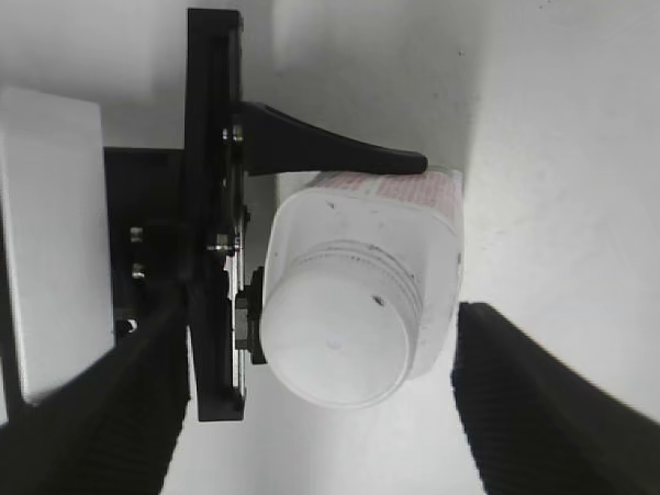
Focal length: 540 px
The spot at (431, 387) nearer to the lens than the spot at (51, 201)? Answer yes or no.
no

Which is further into the scene, the spot at (111, 369) or the spot at (47, 460)?
spot at (111, 369)

Compare the depth of the spot at (227, 211) and the spot at (194, 398); which is closer to the camera?
spot at (227, 211)

What is the distance between the camera and the spot at (157, 215)? Use meters.
0.174

